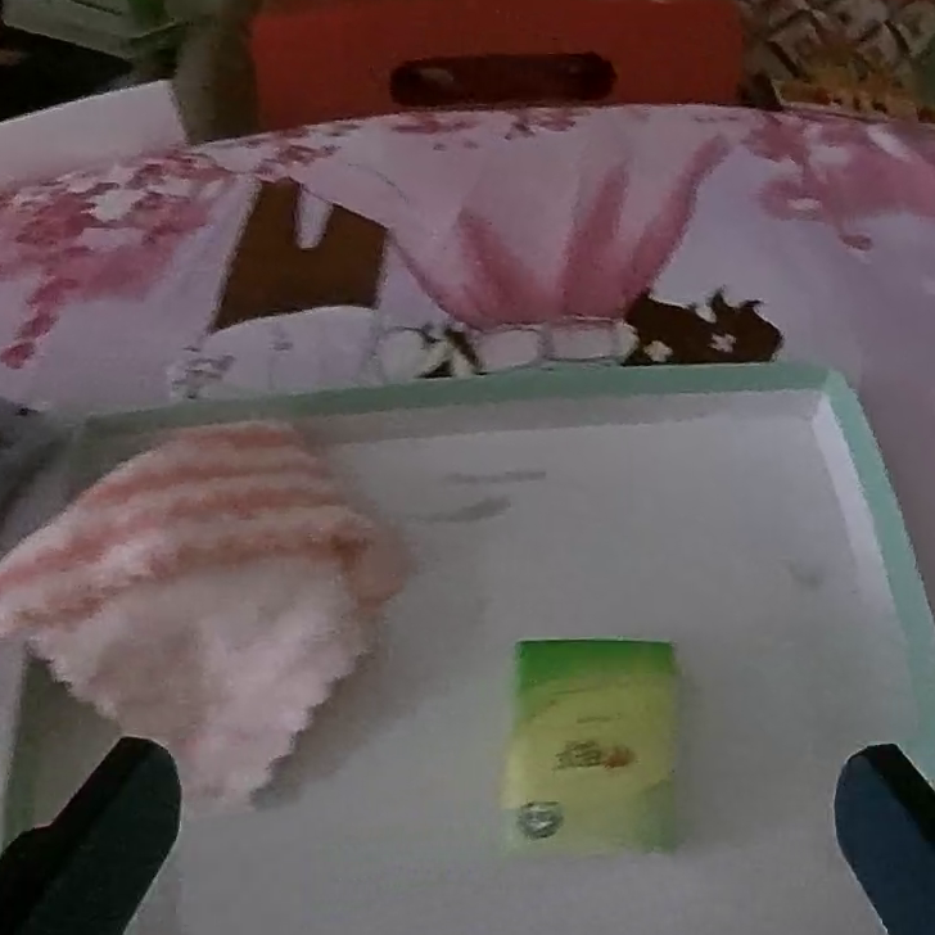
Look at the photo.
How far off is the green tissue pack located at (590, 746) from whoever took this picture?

213 mm

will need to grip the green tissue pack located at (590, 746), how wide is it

47 mm

